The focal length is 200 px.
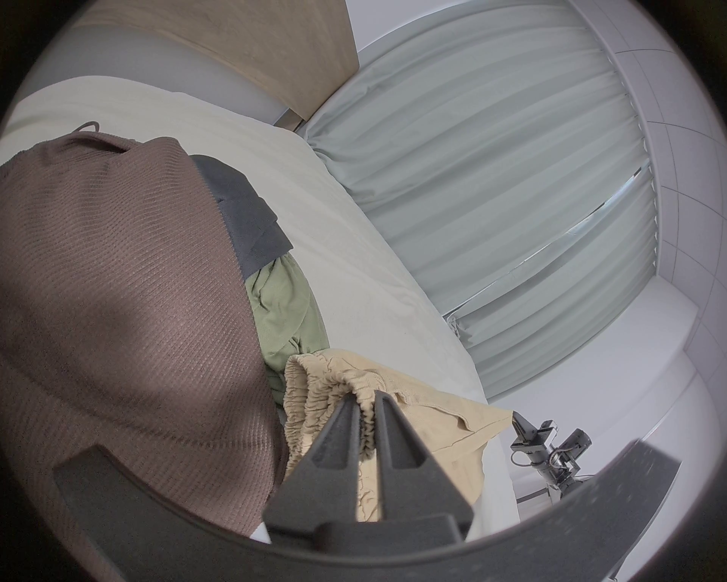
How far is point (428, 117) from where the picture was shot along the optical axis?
2.410 ft

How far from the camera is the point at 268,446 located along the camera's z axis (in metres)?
0.085

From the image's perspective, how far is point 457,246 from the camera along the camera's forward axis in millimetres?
1061

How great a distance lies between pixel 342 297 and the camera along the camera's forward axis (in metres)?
0.309

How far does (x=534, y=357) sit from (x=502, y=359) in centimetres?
35.6

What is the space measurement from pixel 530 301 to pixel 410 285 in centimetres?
99.4

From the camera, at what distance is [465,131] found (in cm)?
74.0

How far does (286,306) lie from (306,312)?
22 millimetres

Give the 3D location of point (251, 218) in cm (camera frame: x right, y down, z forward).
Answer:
(-9.9, -6.4, 15.4)

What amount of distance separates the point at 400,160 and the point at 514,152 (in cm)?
63.6

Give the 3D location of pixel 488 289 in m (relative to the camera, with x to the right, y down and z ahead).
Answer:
(0.836, -0.013, 1.174)

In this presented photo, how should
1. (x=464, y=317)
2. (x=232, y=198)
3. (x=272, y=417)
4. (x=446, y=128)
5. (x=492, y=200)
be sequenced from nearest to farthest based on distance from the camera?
1. (x=272, y=417)
2. (x=232, y=198)
3. (x=446, y=128)
4. (x=492, y=200)
5. (x=464, y=317)

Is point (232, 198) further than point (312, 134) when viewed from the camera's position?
No

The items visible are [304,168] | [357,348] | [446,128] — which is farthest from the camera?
[446,128]

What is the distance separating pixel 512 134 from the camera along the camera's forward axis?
0.696 m

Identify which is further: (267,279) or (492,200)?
(492,200)

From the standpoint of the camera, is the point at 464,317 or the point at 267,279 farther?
the point at 464,317

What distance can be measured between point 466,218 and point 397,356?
0.956 meters

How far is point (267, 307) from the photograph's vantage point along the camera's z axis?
0.460 ft

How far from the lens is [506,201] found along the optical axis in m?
0.882

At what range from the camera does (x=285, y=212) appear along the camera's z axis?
0.299 m

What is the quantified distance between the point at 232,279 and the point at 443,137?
1115mm

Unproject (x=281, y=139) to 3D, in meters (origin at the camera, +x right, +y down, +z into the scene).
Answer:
(-0.271, -0.505, 0.523)
